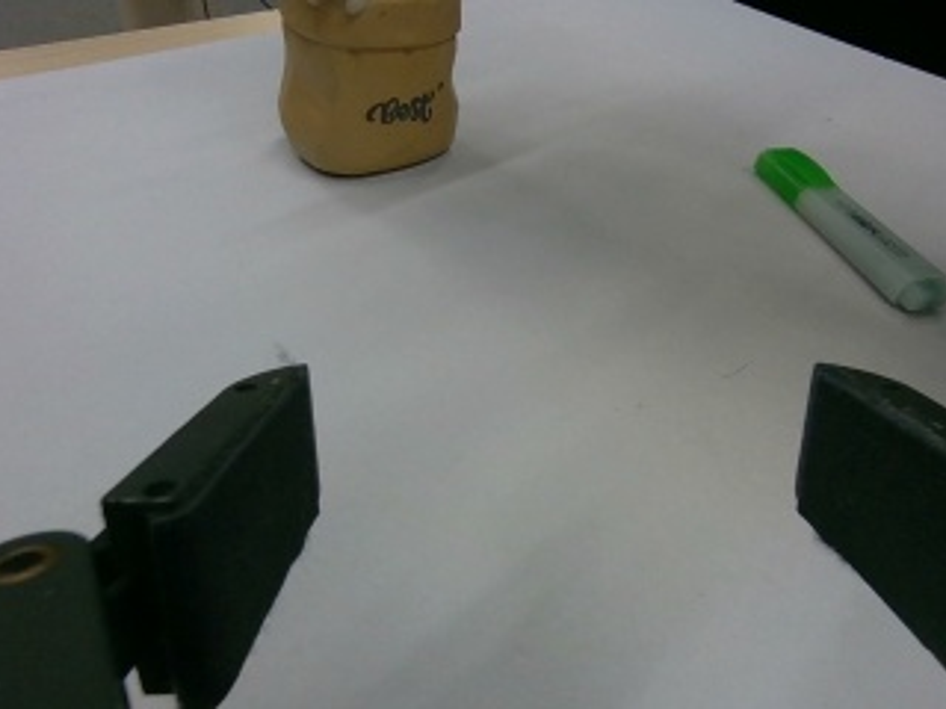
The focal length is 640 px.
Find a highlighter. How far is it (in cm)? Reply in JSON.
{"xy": [906, 279], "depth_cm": 26.6}
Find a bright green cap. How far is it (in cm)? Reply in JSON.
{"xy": [787, 169], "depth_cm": 32.5}
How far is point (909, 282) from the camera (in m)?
0.26
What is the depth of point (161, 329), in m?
0.22
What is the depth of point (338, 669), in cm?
15.0
